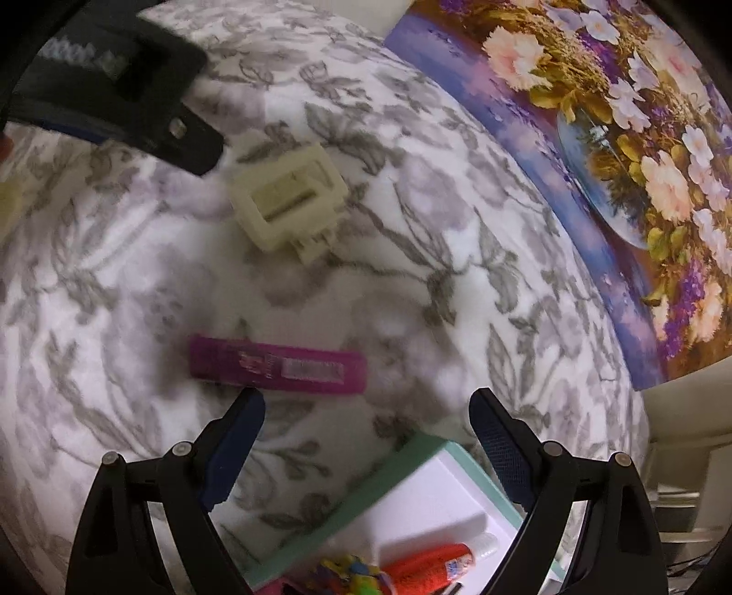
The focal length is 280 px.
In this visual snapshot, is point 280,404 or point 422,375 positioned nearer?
point 280,404

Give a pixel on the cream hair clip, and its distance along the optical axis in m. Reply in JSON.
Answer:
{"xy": [286, 201], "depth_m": 0.117}

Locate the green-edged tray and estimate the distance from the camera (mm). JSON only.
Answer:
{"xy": [403, 462], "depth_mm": 111}

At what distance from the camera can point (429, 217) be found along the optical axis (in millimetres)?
168

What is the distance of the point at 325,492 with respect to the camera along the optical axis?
0.11m

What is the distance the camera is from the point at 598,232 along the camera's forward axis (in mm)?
214

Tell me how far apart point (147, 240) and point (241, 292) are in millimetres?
63

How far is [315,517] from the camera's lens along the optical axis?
0.355 feet

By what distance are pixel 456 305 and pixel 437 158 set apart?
12.0 centimetres

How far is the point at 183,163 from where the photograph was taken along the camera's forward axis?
6.9 centimetres

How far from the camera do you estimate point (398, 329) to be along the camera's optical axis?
0.14 meters

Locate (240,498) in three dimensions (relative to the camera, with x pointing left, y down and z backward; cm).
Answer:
(5.7, 8.5, -9.9)

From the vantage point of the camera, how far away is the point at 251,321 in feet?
0.40

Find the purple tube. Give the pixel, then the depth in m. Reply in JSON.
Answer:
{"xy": [277, 368], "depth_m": 0.111}

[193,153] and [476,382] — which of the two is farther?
[476,382]

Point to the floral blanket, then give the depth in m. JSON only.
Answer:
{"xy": [137, 284], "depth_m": 0.104}

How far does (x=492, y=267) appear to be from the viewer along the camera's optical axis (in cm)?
17.4

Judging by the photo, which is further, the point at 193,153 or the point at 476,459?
the point at 476,459

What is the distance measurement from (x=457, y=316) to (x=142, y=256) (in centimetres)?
17.8

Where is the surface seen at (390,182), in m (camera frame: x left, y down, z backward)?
(-0.017, -0.085, -0.166)

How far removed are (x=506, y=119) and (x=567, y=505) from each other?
32.6cm

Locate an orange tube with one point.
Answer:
(435, 568)
